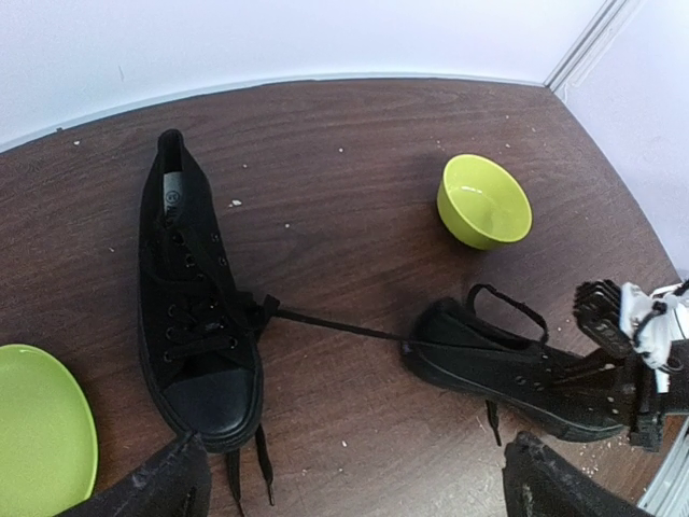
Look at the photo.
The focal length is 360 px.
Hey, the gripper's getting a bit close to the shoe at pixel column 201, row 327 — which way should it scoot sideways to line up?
Left.
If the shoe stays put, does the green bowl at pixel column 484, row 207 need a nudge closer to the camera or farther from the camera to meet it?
Closer.
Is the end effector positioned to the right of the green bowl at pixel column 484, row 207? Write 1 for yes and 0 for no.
0
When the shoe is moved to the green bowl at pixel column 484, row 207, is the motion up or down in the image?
Up.
